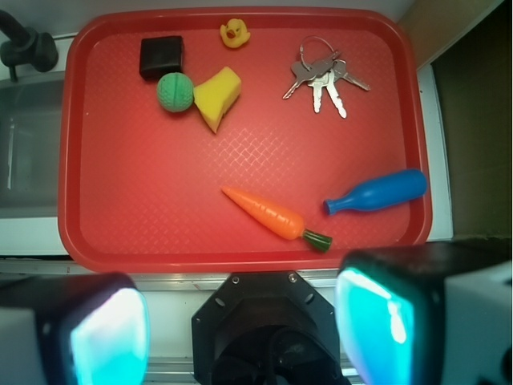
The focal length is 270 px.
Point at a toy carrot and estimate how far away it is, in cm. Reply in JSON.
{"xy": [272, 217], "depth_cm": 29.7}
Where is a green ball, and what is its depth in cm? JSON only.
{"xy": [175, 90], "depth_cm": 29.6}
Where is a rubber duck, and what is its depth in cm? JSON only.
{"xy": [235, 33], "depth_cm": 32.1}
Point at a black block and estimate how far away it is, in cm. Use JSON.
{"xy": [161, 56], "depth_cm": 31.3}
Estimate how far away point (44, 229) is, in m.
0.320
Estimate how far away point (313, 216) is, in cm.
31.5
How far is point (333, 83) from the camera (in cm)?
32.7
